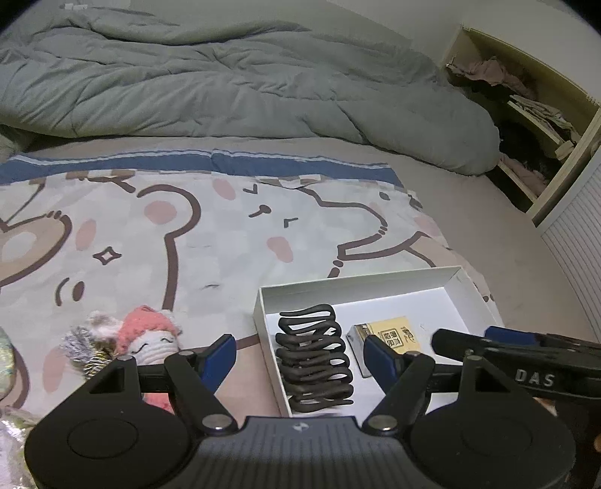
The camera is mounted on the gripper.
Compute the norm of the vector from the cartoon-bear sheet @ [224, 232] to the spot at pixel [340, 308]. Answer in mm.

173 millimeters

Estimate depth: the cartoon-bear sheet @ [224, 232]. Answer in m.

0.35 meters

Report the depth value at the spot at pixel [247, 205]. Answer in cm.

39 centimeters

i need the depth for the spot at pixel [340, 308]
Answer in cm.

33 centimeters

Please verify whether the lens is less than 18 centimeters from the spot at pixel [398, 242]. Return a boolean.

False

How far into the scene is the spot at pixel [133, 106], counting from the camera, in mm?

410 millimeters

